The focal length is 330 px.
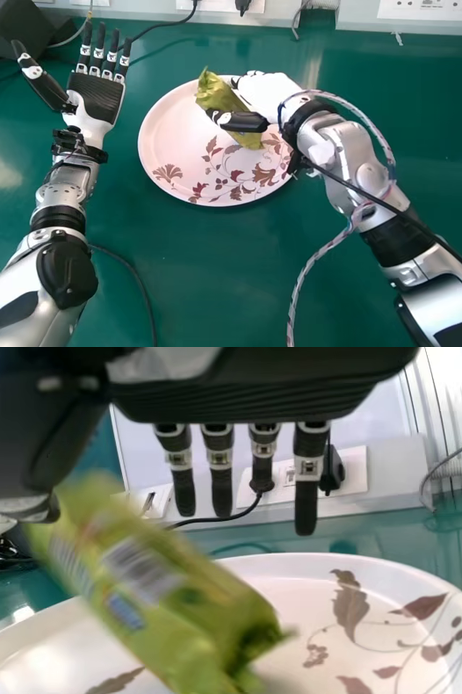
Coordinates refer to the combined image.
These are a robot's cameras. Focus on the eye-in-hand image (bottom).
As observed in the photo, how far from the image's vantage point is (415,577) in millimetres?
165

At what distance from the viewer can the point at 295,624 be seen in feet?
0.570

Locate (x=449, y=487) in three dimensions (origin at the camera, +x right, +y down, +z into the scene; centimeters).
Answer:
(33.5, -4.8, 44.3)

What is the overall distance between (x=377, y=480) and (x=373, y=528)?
0.101 meters

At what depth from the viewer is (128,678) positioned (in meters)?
0.150

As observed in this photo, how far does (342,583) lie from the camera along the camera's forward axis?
20.9 centimetres

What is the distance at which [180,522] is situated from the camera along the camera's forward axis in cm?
62.0

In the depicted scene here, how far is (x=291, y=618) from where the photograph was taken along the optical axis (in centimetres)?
18.2

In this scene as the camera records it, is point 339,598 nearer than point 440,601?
No

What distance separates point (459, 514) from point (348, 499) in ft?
0.512

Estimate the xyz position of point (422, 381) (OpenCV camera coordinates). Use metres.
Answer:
(0.297, -0.213, 0.434)

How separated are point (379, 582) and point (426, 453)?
1.109ft

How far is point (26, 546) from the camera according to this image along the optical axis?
625 millimetres

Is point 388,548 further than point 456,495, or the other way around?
point 456,495

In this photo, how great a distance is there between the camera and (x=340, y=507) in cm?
45.4

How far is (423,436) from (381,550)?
26.0cm

